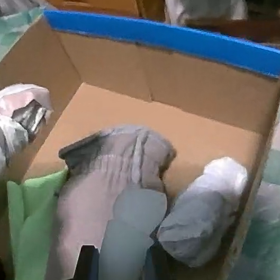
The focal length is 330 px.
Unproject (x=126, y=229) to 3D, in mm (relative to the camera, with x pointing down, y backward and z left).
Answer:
(34, -121, 5)

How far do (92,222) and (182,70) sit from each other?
0.145 m

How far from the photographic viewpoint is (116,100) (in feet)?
1.159

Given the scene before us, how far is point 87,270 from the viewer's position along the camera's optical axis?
3.87 inches

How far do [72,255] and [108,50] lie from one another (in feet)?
0.603

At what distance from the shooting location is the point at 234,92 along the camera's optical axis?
26.3 cm

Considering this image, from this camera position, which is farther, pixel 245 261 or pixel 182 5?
pixel 182 5

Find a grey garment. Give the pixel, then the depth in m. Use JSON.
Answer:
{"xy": [109, 171], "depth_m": 0.246}

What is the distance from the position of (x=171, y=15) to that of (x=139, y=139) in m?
0.543

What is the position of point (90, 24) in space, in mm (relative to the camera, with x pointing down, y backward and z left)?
(-103, -273, 42)

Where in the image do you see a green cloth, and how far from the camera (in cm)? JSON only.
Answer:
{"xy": [33, 225], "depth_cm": 27.6}

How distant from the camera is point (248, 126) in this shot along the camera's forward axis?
295mm

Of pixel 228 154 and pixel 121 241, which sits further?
pixel 228 154

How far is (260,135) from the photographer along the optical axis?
0.972 feet

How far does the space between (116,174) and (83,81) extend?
0.167m

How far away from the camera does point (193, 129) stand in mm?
316

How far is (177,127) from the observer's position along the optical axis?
0.321 meters

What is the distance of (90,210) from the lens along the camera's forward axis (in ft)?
0.779

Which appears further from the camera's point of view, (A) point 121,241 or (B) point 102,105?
(B) point 102,105
